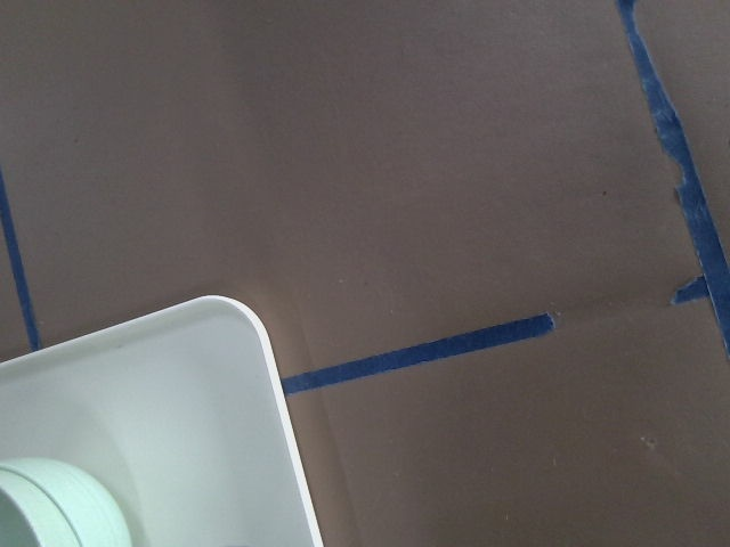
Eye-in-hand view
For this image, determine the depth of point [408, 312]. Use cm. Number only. 27.8
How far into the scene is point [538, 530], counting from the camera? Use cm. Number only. 25.8
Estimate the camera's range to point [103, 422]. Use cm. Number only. 33.7
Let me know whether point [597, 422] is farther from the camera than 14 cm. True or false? true
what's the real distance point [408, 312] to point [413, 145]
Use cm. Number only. 8.8
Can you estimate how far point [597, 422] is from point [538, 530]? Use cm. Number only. 6.1
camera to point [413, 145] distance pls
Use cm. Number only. 27.6
